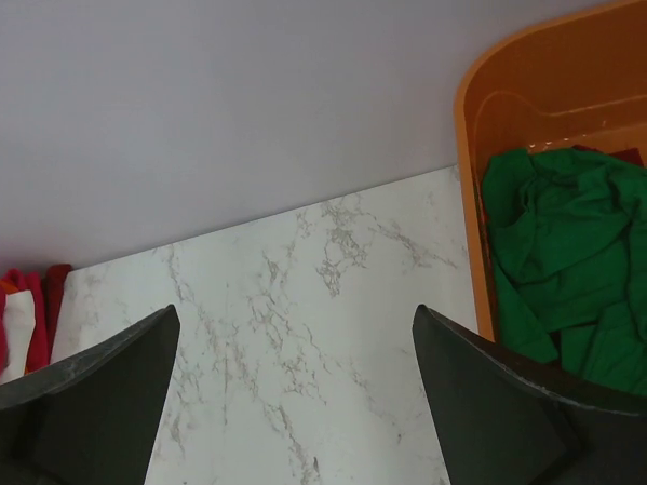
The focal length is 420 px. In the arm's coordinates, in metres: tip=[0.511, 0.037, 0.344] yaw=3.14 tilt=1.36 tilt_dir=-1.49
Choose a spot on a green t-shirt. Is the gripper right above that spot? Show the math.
Green t-shirt: at (566, 248)
Where the gripper would land: (425, 421)
Offset right in the picture ~ 0.150 m
Offset up in the picture ~ 0.126 m
Picture right, in the arm's axes = (cos(yaw), sin(yaw)) = (cos(3.14), sin(3.14)) = (-1.000, 0.002)
Picture up, in the arm's axes = (-sin(yaw), cos(yaw)) = (-0.002, -1.000)
Move = offset right * picture right + offset up * picture up = 0.150 * (-1.000, 0.002) + 0.126 * (-0.002, -1.000) = (-0.150, -0.126) m
Target = tip + move = (0.511, 0.037) + (-0.150, -0.126) = (0.361, -0.089) m
Length of the move = sqrt((-0.150)**2 + (-0.126)**2) = 0.196 m
Lined up (within 0.02 m)? 0.196 >= 0.02, so no
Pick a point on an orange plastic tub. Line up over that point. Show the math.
Orange plastic tub: at (472, 162)
Where the gripper would land: (425, 421)
Offset right in the picture ~ 0.085 m
Offset up in the picture ~ 0.171 m
Picture right, in the arm's axes = (cos(yaw), sin(yaw)) = (cos(3.14), sin(3.14)) = (-1.000, 0.002)
Picture up, in the arm's axes = (-sin(yaw), cos(yaw)) = (-0.002, -1.000)
Move = offset right * picture right + offset up * picture up = 0.085 * (-1.000, 0.002) + 0.171 * (-0.002, -1.000) = (-0.085, -0.171) m
Target = tip + move = (0.511, 0.037) + (-0.085, -0.171) = (0.426, -0.134) m
Length of the move = sqrt((-0.085)**2 + (-0.171)**2) = 0.191 m
Lined up to begin with (within 0.02 m)? 0.191 >= 0.02, so no
